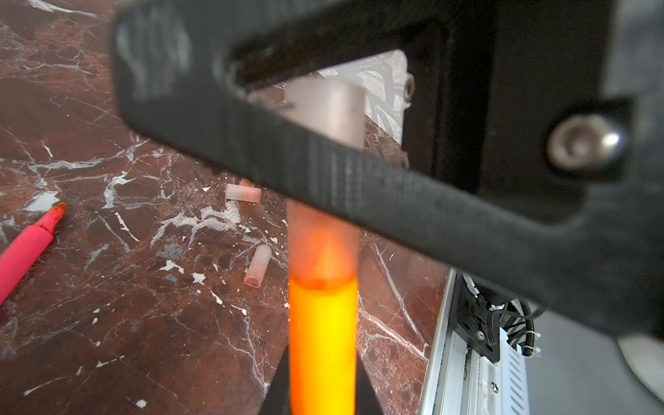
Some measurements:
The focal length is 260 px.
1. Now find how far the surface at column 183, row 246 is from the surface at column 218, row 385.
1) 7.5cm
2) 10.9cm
2)
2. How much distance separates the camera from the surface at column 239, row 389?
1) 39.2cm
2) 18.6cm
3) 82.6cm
2)
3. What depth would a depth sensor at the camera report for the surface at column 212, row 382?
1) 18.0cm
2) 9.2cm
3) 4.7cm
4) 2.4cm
1)
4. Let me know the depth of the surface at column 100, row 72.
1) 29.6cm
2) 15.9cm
1)
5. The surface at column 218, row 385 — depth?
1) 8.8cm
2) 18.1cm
2)
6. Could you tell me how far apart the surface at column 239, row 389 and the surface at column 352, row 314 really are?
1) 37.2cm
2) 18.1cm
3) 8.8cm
2)
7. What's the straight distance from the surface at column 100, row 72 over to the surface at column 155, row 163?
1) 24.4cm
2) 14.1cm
2)
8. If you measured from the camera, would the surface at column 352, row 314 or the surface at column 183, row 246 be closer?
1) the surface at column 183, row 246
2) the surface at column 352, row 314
2)
